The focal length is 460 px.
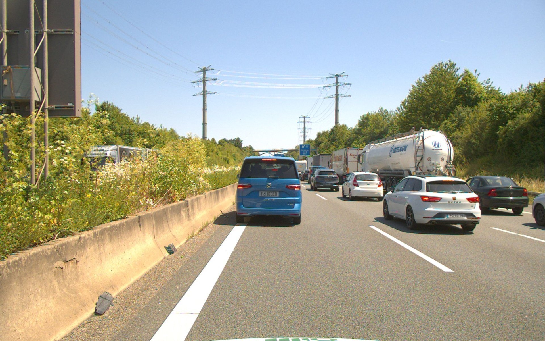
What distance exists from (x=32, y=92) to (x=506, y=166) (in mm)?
40606

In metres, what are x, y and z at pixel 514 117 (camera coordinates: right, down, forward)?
(19.05, -3.82, 36.80)

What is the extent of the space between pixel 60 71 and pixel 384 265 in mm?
5560

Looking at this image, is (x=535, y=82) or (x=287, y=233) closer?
(x=287, y=233)

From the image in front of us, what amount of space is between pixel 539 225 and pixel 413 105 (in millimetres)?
56293

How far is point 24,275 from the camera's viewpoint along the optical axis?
3734 mm

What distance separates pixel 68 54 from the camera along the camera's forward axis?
5.95 metres

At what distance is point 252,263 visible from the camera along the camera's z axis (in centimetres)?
762

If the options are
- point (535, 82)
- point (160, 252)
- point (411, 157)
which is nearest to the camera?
point (160, 252)

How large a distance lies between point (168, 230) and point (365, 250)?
12.5 ft

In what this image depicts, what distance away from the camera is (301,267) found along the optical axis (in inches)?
285

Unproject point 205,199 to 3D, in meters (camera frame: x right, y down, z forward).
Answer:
(-2.05, 0.85, 13.06)

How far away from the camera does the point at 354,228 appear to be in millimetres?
12539

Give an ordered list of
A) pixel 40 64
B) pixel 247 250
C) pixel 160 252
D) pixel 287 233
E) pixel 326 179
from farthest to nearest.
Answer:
pixel 326 179, pixel 287 233, pixel 247 250, pixel 160 252, pixel 40 64

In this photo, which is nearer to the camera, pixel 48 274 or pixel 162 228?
pixel 48 274

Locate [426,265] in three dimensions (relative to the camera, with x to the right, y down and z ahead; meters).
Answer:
(2.47, 1.54, 7.58)

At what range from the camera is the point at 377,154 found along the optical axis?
3335 cm

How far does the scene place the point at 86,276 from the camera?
16.1 feet

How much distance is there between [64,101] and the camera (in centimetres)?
595

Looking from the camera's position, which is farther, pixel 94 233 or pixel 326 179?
pixel 326 179

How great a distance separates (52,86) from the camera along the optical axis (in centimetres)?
585

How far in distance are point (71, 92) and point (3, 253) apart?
2.98 metres

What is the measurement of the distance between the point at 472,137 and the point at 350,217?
39.7 metres
